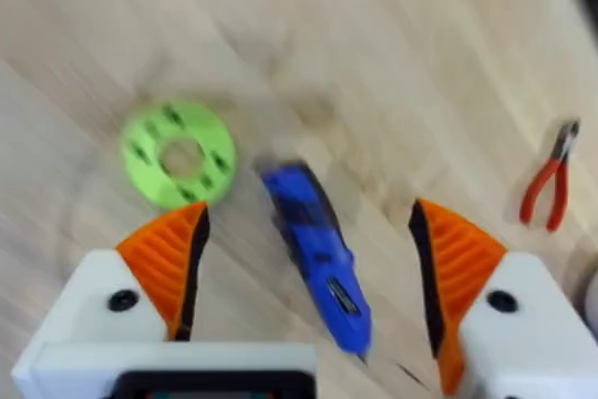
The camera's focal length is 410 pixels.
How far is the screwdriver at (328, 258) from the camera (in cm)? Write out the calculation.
Real size ~ 5.0 cm
Edges: (300, 271), (349, 249)
Size in the image = sqrt((349 - 300)**2 + (271 - 249)**2) = 54 px
Depth = focal length * real size / size in the image = 410 * 5.0 / 54 = 38.0 cm
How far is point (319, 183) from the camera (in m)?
0.377
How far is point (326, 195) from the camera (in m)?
0.409
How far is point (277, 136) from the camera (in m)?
0.380
